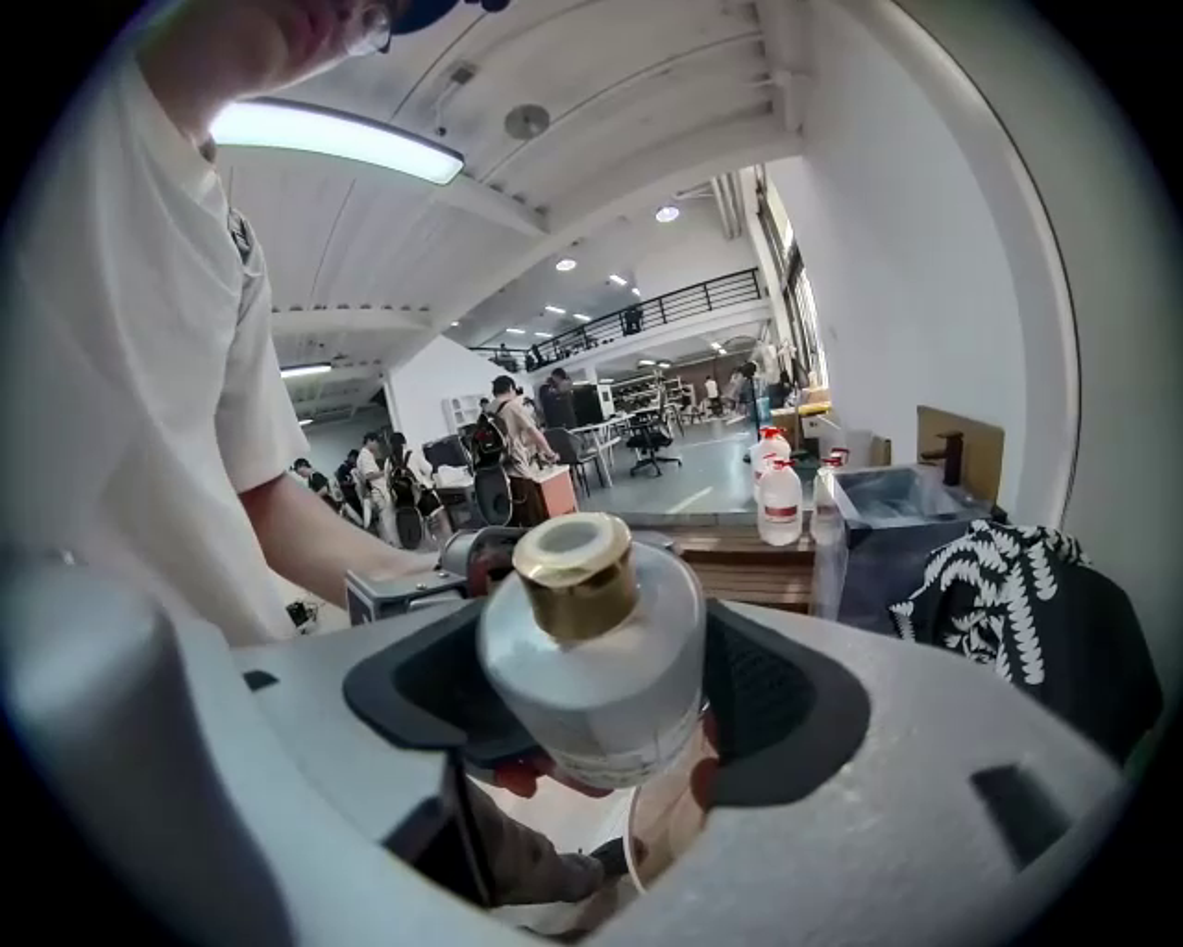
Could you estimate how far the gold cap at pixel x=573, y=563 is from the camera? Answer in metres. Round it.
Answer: 0.06 metres
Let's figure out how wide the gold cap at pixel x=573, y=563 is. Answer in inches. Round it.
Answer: 1 inch
